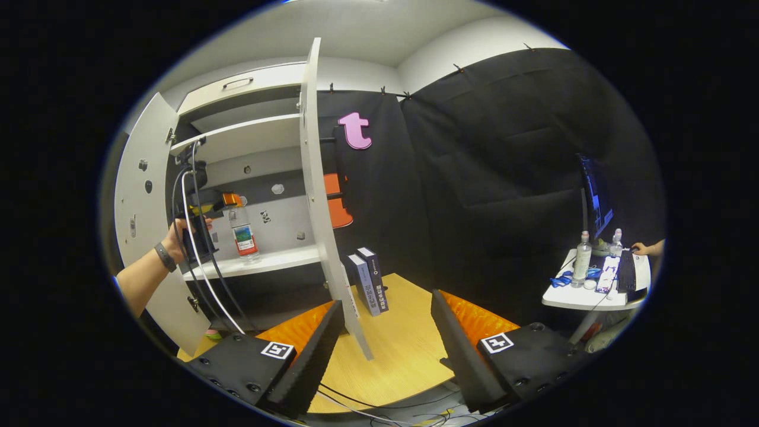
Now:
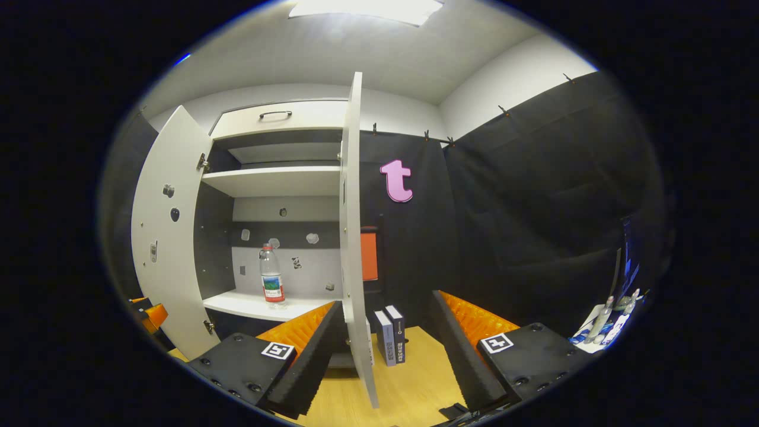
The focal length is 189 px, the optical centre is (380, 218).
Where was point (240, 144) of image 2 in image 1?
[204, 114]
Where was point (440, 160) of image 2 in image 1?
[397, 111]
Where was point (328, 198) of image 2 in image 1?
[289, 149]
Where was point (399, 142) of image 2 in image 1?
[356, 97]
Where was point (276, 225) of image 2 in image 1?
[241, 182]
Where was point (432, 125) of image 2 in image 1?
[389, 83]
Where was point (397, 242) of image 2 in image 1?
[360, 188]
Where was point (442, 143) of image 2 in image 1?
[399, 97]
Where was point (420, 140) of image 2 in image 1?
[376, 95]
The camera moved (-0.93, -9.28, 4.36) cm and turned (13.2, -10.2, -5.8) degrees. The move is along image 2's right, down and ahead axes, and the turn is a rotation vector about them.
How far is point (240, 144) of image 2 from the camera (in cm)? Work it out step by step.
Match in image 1: (204, 114)
Lens distortion: too large to triangulate
Estimated depth ≈ 51.0 cm
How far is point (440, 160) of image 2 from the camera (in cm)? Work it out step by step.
Match in image 1: (397, 111)
Lens distortion: too large to triangulate
Estimated depth ≈ 120.4 cm
